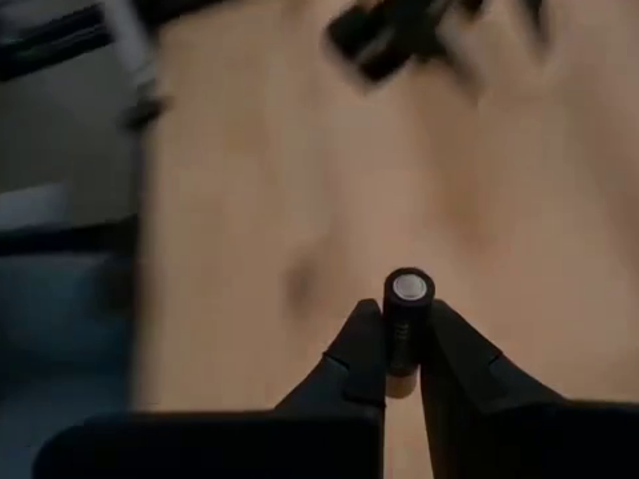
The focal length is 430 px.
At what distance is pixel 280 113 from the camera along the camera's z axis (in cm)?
49.5

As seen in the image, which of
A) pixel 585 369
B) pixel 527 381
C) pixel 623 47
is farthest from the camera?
pixel 623 47

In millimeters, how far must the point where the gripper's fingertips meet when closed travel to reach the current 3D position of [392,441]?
258

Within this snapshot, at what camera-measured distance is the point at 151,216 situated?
492 mm

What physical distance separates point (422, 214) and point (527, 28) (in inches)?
9.55

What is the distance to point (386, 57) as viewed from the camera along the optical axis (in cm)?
30.2

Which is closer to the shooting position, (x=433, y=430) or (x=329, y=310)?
(x=433, y=430)

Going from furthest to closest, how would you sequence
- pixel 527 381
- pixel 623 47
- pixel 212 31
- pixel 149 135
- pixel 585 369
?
pixel 212 31, pixel 149 135, pixel 623 47, pixel 585 369, pixel 527 381

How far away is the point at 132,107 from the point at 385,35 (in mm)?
398

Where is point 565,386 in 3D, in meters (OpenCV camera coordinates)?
(0.181, 0.109, 0.303)

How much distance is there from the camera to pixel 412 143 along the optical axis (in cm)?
42.7

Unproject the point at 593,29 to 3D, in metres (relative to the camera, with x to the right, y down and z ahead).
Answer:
(0.279, -0.214, 0.416)

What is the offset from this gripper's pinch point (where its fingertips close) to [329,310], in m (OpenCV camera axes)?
(-0.010, 0.044, 0.275)

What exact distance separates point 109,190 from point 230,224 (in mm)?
175

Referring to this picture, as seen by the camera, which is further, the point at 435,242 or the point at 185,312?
the point at 185,312

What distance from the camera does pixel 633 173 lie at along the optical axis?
0.348m

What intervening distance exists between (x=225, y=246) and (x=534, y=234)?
0.292m

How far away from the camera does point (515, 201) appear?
37.1 cm

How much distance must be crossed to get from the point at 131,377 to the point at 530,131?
1.448 feet

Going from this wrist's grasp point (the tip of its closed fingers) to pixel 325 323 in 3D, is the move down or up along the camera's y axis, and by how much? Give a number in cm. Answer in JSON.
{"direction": "down", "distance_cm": 5.5}

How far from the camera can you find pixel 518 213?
0.365 metres

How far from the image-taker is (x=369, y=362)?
6.9 cm

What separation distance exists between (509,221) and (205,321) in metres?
0.293

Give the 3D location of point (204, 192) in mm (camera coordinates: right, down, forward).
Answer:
(-124, -51, 482)

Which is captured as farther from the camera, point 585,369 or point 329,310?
point 329,310

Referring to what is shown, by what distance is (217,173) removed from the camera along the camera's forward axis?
48.7 cm

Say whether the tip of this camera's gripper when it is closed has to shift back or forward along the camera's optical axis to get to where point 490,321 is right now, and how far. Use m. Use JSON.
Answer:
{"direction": "forward", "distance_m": 0.230}
